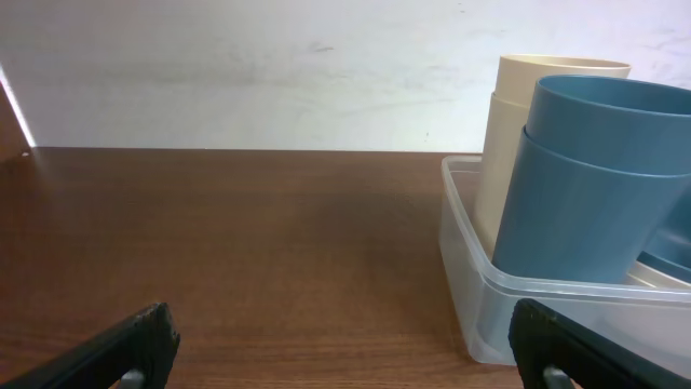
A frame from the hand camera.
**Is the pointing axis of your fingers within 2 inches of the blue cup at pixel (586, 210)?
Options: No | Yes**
No

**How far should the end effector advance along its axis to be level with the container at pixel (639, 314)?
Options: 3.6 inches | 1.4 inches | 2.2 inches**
3.6 inches

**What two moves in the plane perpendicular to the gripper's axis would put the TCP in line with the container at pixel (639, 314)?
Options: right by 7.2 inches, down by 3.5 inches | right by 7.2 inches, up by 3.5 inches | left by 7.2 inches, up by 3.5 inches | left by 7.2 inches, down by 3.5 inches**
right by 7.2 inches, down by 3.5 inches

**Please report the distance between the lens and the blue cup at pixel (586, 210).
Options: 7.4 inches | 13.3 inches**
7.4 inches

